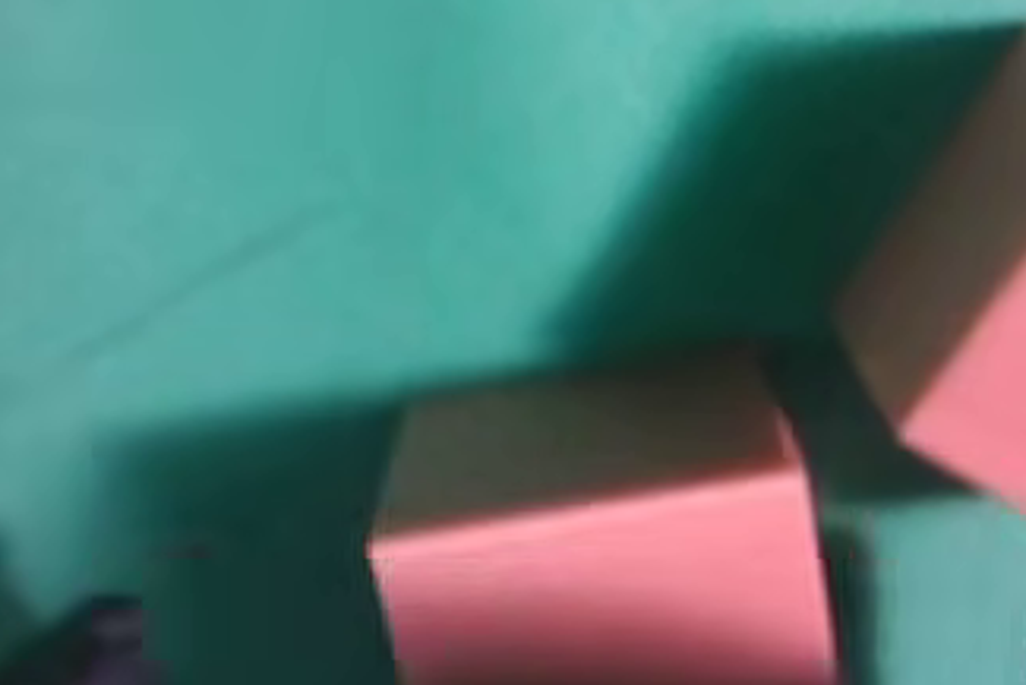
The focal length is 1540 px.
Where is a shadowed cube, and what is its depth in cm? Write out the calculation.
Location: (591, 541)
Edge pixels: (396, 656), (826, 586)
Size in pixels = √((826 − 396)² + (656 − 586)²) = 436 px
True size ≈ 3.0 cm
Depth = focal length × true size ÷ size in pixels = 1540 × 3.0 ÷ 436 = 10.6 cm
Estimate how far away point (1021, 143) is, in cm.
11.5
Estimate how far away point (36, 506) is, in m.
0.138
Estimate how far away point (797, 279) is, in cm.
13.2
